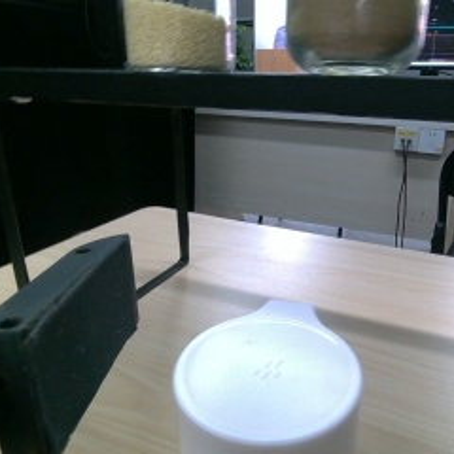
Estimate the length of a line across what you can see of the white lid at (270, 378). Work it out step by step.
Real size: about 5.6 cm
Opposite edges: (187, 415), (345, 345)
Size in pixels = sqrt((345 - 187)^2 + (415 - 345)^2) = 173 px
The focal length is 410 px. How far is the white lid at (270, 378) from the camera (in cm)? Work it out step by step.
Depth = focal length * real size / size in pixels = 410 * 5.6 / 173 = 13.3 cm
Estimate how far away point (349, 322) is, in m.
0.382
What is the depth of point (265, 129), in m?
1.648
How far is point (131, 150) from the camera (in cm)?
147.0
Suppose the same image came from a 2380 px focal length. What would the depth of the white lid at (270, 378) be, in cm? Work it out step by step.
Depth = focal length * real size / size in pixels = 2380 * 5.6 / 173 = 77.0 cm
